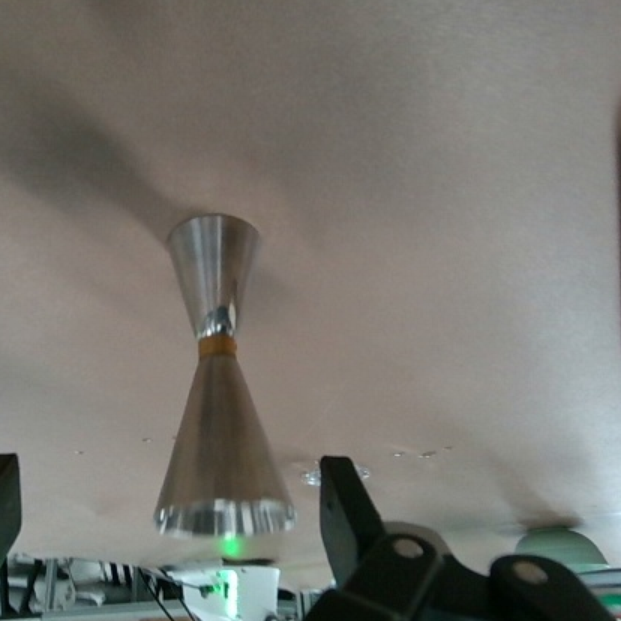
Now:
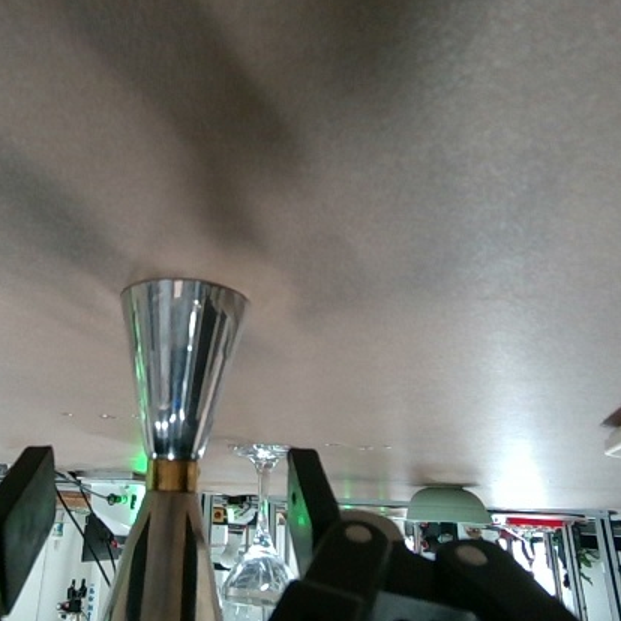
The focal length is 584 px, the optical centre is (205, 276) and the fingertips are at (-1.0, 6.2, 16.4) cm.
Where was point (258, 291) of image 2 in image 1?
[265, 219]
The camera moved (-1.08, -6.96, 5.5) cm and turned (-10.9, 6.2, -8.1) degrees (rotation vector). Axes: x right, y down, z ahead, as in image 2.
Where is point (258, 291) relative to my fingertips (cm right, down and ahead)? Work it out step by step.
Match in image 1: (265, 219)
Lens distortion: small
Corrected for the turn = (265, 219) rotated by (10.9, -6.2, 8.1) degrees = (218, 109)
Disparity in y = 109 − 291 = -182 px
Pixels from centre = 109 − 276 = -167 px
Depth = (focal length × move down − pixels from centre × move ahead) / disparity = (584 × (-6.96) − (-167) × 5.5) / (-182) = (-4064.64 − (-918.5)) / (-182) = -3146.14 / (-182) = 17.3 cm
Right of the camera = (x − centre x) × depth / focal length = (258 − 205) × 17.3 / 584 = 1.6 cm
Down from the camera = (y − centre y) × depth / focal length = (291 − 276) × 17.3 / 584 = 0.4 cm
Offset = (right, down, depth) − fingertips = (1.6, 0.4, 17.3) − (-1.0, 6.2, 16.4) = (2.6, -5.8, 0.9) cm
Is that point where the fingertips would close? no
